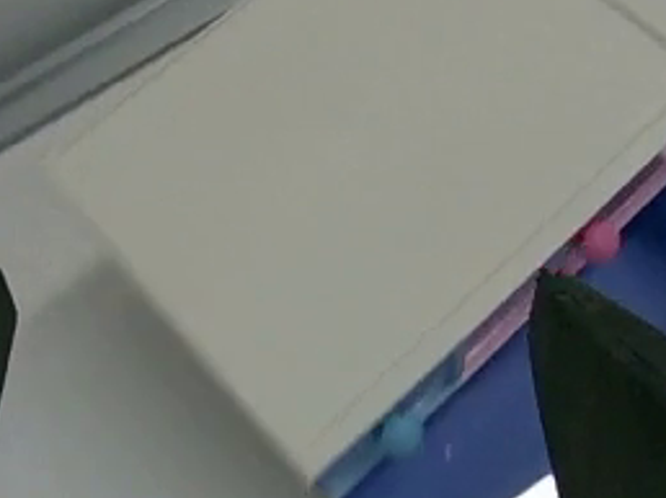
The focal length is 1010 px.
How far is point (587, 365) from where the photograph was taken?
0.398 feet

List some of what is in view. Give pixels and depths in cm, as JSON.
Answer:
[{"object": "cabinet", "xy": [388, 153], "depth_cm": 40.1}]

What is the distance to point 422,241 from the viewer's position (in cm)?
38.7

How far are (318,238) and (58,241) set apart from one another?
238 mm

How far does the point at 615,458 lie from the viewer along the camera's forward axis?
111mm

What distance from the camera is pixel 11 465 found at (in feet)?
1.746

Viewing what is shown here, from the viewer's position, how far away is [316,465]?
0.358 metres

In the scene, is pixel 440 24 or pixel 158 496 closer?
pixel 440 24

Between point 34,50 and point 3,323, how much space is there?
537mm

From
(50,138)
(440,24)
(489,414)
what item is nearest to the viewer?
(440,24)

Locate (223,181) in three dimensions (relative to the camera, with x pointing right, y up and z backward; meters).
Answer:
(-0.044, 0.027, -0.403)

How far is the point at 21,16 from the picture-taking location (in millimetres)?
622

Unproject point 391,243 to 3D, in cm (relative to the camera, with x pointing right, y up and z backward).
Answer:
(2.2, 0.2, -38.8)

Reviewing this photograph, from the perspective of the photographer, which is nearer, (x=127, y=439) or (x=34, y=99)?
(x=127, y=439)

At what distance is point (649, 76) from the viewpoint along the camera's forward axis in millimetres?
402

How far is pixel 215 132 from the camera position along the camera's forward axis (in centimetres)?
41.1

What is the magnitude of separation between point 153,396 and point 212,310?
0.563ft

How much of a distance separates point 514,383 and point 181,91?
0.229 m
